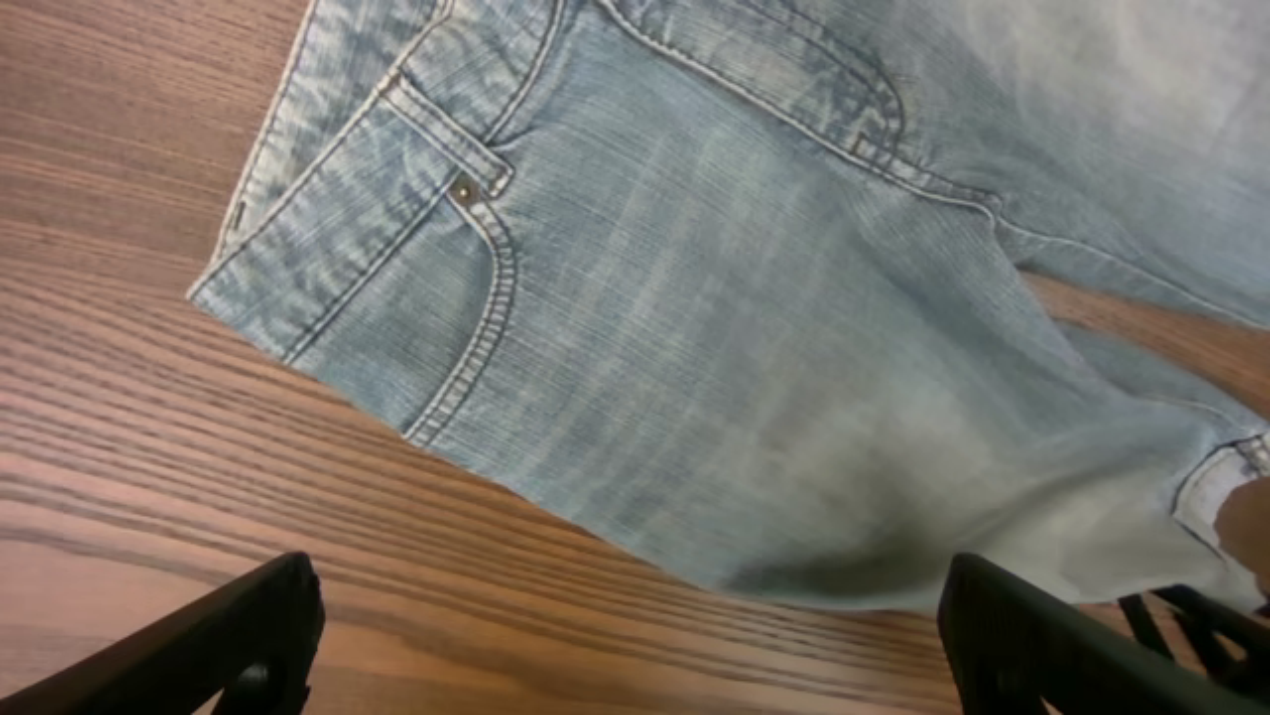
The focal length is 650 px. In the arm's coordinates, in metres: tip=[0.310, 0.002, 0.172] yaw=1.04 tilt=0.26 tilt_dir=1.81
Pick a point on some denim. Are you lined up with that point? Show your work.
Denim: at (637, 231)
Spot straight below the gripper: (554, 318)
Error right in the picture ≈ 0.035 m
Error up in the picture ≈ 0.036 m
Picture right, in the arm's axes = (cos(yaw), sin(yaw)) = (cos(1.04), sin(1.04)) = (0.506, 0.862)
Picture up, in the arm's axes = (-sin(yaw), cos(yaw)) = (-0.862, 0.506)
Move = error right × picture right + error up × picture up = 0.035 × (0.506, 0.862) + 0.036 × (-0.862, 0.506) = (-0.013, 0.048) m
Target = tip + move = (0.310, 0.002) + (-0.013, 0.048) = (0.297, 0.050) m
Length of the move = √((-0.013)² + 0.048²) = 0.050 m
Lined up (within 0.02 m)? 0.050 ≥ 0.02, so no
